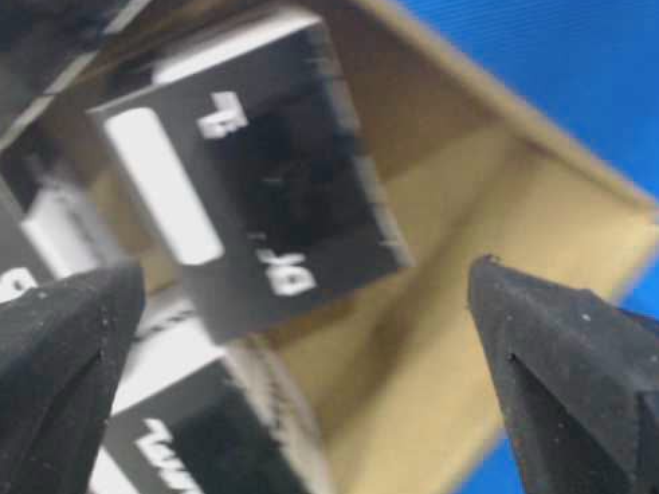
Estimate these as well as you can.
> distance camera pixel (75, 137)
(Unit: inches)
8.6 inches
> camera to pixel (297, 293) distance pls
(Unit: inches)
7.4 inches
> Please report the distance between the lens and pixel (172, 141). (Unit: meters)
0.173 meters
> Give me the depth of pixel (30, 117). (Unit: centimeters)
16.9 centimeters
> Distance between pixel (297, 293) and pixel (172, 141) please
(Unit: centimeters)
4.3 centimeters
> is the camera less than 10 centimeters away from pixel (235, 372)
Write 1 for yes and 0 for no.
0
